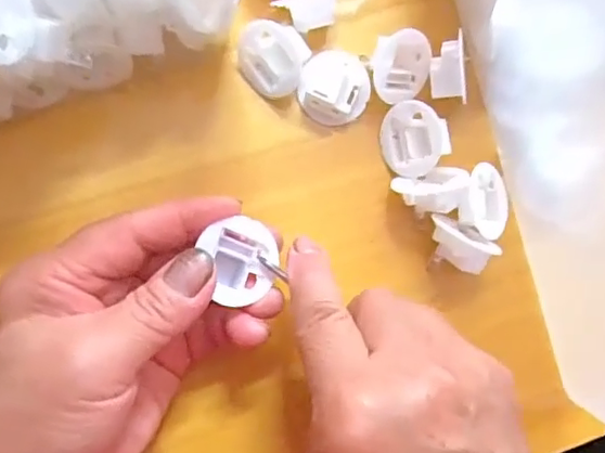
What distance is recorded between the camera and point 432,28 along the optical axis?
0.30m

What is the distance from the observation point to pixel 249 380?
0.27 meters

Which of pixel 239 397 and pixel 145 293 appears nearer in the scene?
pixel 145 293

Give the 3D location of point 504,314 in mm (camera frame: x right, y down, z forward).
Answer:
(93, 41, 291)

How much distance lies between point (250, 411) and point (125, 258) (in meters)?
0.09

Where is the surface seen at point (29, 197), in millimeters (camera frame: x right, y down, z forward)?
(-115, -12, 268)

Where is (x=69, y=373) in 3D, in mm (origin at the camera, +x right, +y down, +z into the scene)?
(-73, 46, 199)

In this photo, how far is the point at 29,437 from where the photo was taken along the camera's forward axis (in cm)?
19.8

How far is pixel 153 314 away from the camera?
0.703 ft

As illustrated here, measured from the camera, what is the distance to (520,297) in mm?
292

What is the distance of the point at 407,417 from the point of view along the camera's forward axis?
0.19 meters

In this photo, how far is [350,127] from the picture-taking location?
0.29 meters

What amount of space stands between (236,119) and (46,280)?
0.11m

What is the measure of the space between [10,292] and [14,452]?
0.172ft

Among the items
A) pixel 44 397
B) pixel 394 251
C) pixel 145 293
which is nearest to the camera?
pixel 44 397

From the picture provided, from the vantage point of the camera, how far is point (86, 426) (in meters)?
0.20

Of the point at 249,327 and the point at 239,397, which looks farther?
the point at 239,397

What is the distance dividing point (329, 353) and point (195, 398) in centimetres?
8.5

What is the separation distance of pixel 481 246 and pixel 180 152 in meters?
0.14

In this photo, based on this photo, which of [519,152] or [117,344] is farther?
[519,152]

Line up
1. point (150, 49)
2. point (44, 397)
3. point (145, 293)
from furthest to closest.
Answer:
point (150, 49) → point (145, 293) → point (44, 397)

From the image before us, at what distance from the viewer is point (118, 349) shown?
0.676 ft

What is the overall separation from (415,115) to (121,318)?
0.494 feet
